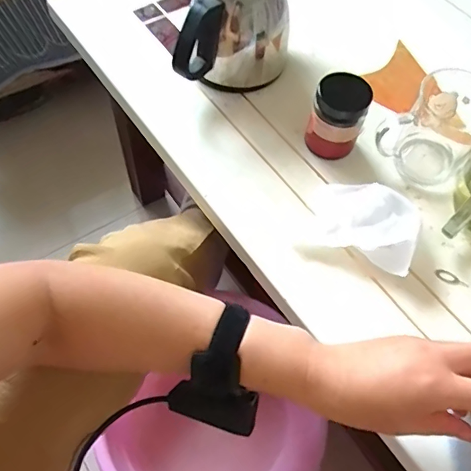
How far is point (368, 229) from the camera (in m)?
0.465
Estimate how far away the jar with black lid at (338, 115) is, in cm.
52.6
